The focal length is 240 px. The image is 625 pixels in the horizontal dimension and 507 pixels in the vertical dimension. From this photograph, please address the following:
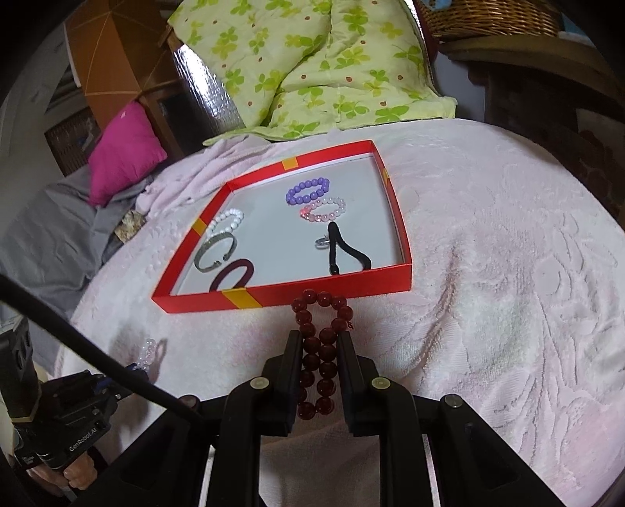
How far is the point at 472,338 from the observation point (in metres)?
0.130

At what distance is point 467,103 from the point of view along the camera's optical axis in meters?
0.631

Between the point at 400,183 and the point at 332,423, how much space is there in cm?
26.7

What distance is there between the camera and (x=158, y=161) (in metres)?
0.645

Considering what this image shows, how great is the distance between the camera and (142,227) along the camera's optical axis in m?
0.590

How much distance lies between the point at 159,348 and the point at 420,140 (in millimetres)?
516

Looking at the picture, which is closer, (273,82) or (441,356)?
(441,356)

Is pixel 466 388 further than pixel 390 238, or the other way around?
pixel 390 238

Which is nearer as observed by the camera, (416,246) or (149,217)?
(416,246)

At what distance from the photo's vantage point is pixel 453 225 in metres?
0.207

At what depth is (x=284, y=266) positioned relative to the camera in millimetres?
226

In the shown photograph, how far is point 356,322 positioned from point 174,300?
18.1 cm

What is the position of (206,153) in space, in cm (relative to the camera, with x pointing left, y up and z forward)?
(29.5, 32.5, 53.5)

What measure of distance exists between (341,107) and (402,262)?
0.644 metres

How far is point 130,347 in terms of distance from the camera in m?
0.226

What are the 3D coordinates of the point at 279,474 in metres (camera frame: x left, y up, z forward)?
(0.023, -0.123, 0.108)

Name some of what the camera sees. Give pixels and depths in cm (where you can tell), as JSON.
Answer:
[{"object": "dark red bead bracelet", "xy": [322, 312]}, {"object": "black cable", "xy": [98, 359]}, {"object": "black hair tie", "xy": [344, 254]}, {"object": "pale pink towel", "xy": [488, 273], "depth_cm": 16.1}]

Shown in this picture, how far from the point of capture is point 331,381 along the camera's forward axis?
0.108 m
